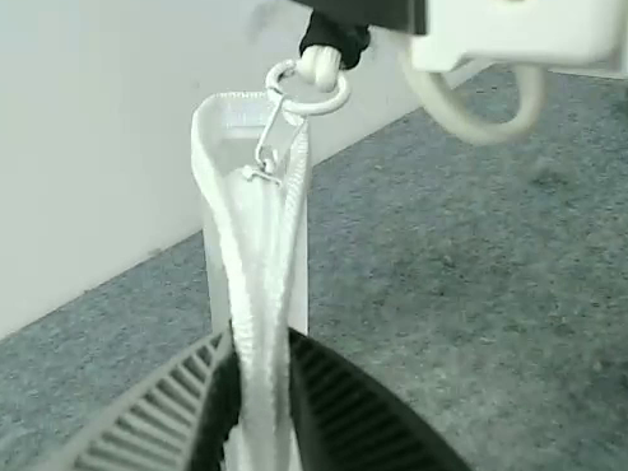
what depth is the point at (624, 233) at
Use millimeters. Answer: 359 mm.
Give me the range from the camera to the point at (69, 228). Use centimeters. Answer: 50.7 cm.
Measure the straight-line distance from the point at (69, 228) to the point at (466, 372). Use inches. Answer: 14.5 in.
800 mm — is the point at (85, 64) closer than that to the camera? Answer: Yep.
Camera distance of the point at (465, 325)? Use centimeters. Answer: 33.1 cm.
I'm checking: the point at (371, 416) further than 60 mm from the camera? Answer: Yep.
